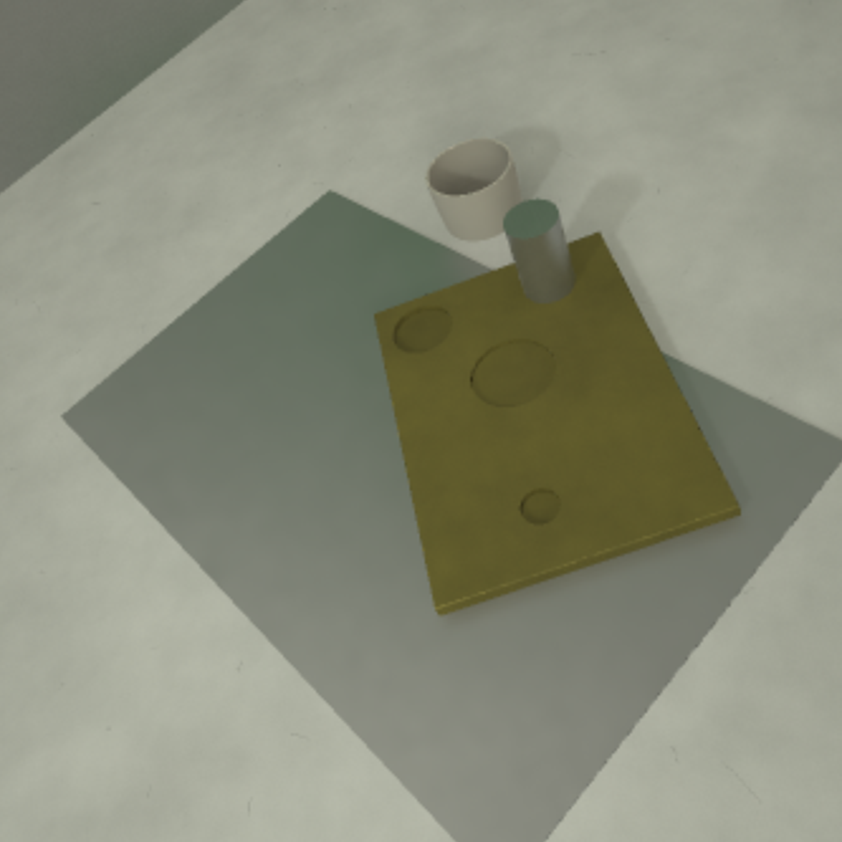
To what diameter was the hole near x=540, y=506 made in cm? 2.0
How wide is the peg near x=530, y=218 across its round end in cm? 3.0
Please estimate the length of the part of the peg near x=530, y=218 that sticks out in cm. 5.0
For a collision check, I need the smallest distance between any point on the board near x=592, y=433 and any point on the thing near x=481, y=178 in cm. 3.9
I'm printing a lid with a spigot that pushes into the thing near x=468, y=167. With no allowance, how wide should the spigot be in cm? 5.2
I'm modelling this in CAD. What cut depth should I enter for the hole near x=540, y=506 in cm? 0.4
